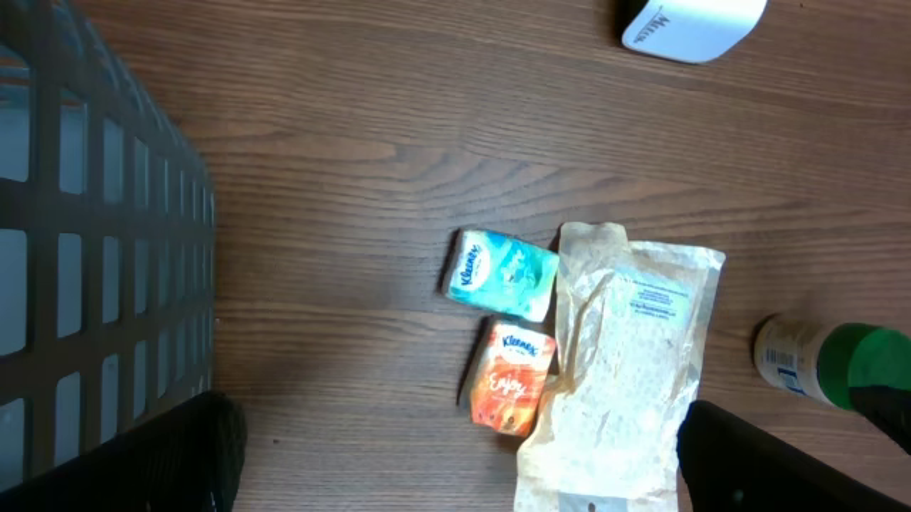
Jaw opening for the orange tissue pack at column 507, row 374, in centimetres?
5.6 cm

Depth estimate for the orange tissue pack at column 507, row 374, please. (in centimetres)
33.2 cm

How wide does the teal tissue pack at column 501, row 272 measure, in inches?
2.1 in

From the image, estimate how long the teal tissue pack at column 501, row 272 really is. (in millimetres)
76 mm

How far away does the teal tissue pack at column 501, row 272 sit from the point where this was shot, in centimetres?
32.8 cm

